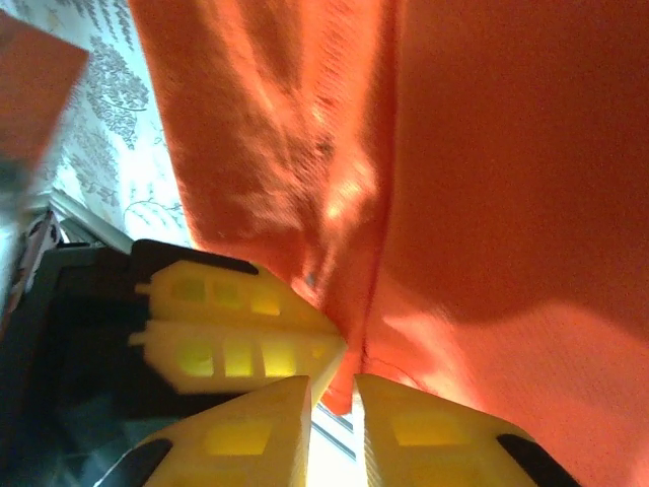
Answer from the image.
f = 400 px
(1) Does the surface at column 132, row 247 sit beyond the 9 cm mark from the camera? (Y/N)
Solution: Y.
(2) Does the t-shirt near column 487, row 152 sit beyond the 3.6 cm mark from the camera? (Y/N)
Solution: Y.
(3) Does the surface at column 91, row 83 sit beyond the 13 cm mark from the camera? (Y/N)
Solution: Y.
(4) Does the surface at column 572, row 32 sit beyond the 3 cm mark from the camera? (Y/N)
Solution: Y.
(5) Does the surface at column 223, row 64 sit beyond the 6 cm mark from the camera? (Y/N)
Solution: Y.
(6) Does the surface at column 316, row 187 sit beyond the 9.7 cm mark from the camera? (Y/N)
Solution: Y.
